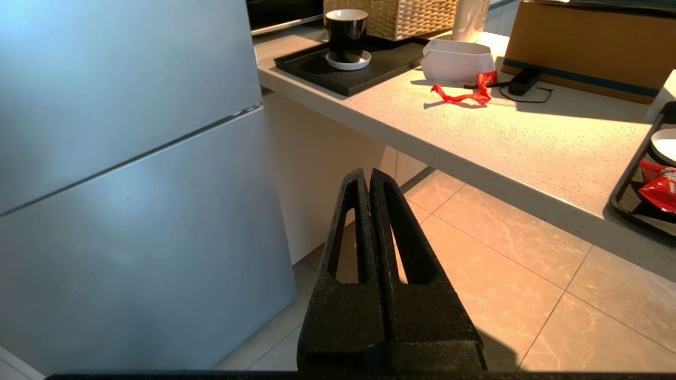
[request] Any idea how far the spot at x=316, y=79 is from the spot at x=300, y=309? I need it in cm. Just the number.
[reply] 86.0
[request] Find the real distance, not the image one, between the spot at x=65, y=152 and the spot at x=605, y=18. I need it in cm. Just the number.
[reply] 94.3
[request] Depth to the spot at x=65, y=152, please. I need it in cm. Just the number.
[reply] 54.7
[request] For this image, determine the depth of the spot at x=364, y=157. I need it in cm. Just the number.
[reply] 130.2
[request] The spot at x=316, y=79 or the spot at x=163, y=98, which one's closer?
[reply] spot at x=163, y=98
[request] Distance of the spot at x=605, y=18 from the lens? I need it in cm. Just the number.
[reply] 59.1
